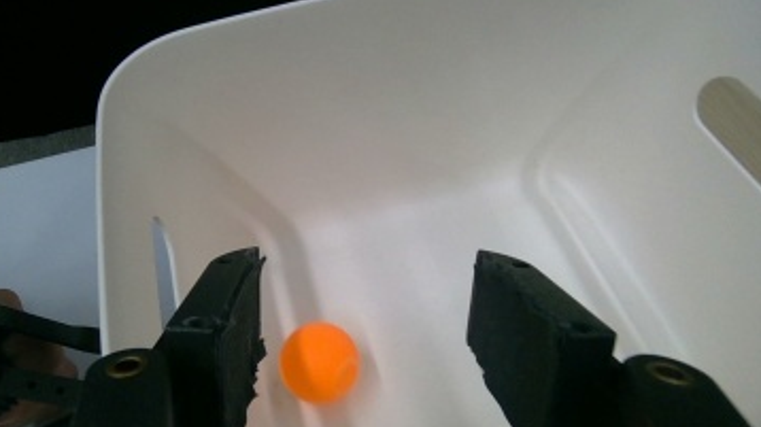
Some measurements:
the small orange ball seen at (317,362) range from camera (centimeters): 23.4
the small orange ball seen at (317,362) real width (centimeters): 4.1
